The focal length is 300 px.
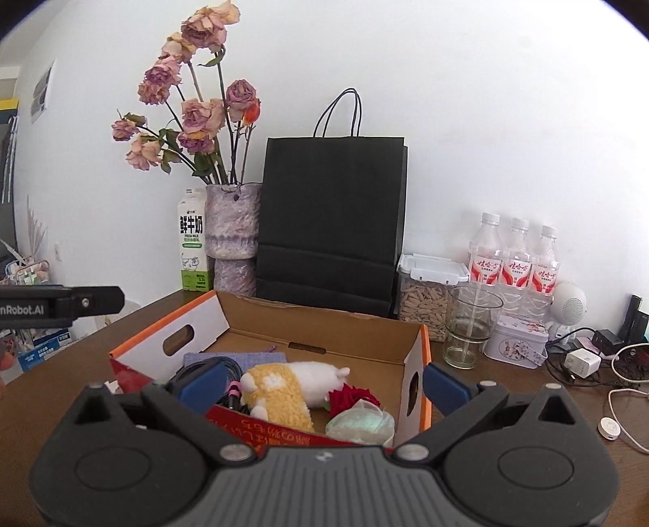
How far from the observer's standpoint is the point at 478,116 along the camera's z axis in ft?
1.464

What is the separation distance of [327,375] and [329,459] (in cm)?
27.7

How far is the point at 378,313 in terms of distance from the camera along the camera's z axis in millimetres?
506

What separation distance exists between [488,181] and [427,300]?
0.861 ft

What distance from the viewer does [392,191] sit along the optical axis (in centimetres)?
43.5

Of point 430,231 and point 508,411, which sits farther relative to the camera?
point 430,231

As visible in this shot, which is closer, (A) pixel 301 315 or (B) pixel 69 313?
(B) pixel 69 313

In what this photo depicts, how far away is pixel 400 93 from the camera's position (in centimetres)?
48.1

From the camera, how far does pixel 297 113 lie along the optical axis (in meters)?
0.557

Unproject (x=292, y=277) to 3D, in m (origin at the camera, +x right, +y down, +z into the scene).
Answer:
(-0.062, -0.029, 0.551)

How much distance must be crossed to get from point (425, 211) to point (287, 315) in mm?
327

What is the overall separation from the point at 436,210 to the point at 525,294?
23.5 centimetres

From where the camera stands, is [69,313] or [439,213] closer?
[69,313]

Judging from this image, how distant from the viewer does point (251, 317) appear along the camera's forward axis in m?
0.471

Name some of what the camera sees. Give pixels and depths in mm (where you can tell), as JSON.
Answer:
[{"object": "cardboard box", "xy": [325, 324], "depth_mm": 439}, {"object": "small tin", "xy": [517, 344], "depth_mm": 417}, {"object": "yellow-and-white plush toy", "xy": [292, 383], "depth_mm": 297}, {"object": "dark brown wooden table", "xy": [526, 377], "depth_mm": 389}, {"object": "drinking glass", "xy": [471, 324]}]

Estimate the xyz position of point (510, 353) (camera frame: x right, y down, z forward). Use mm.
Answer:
(306, 101, 426)

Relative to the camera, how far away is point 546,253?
0.439 m

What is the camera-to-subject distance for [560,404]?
6.5 cm
